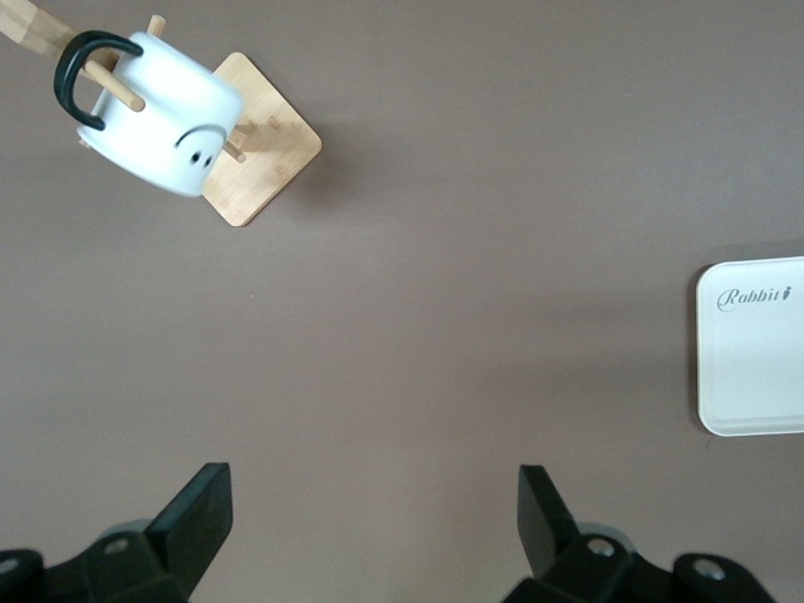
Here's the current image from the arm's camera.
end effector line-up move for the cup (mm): 158 left, 178 up
